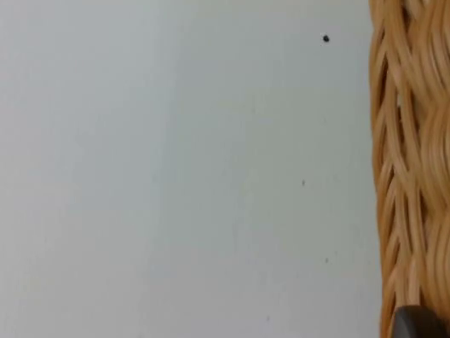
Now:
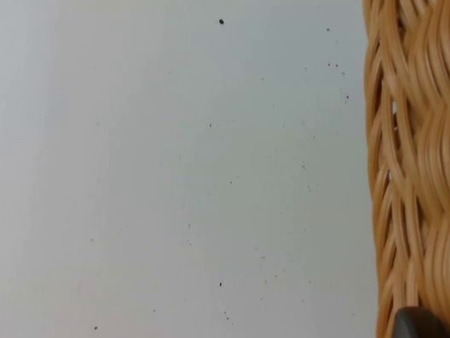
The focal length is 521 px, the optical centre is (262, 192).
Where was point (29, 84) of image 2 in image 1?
[61, 117]
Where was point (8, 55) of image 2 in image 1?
[34, 75]
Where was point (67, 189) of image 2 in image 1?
[104, 266]
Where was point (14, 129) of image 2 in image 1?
[38, 181]
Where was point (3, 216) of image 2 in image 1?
[16, 304]
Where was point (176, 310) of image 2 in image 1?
out of view
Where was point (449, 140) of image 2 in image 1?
moved
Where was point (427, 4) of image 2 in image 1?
moved
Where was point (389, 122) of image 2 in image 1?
moved
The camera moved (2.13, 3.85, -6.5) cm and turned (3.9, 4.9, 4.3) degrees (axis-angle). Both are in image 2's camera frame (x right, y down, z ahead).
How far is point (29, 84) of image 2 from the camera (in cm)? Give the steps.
Same point in image 1: (61, 117)
Lens distortion: small
Without the rotation = (61, 117) rotated by (-3.9, -4.9, -4.3) degrees = (6, 168)
Parallax in y = 168 - 84 = 84 px
Pixels from centre = 168 - 192 = -24 px
Depth = (focal length * move down - pixels from centre * move ahead) / parallax = (521 * 3.85 - (-24) * (-6.5)) / 84 = (2005.85 - 156) / 84 = 1849.85 / 84 = 22.0 cm
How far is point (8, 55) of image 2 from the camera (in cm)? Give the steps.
Same point in image 1: (34, 75)
Lens distortion: small
Without the rotation = (34, 75) rotated by (-3.9, -4.9, -4.3) degrees = (-25, 127)
Parallax in y = 127 - 55 = 72 px
Pixels from centre = 127 - 192 = -65 px
Depth = (focal length * move down - pixels from centre * move ahead) / parallax = (521 * 3.85 - (-65) * (-6.5)) / 72 = (2005.85 - 422.5) / 72 = 1583.35 / 72 = 22.0 cm
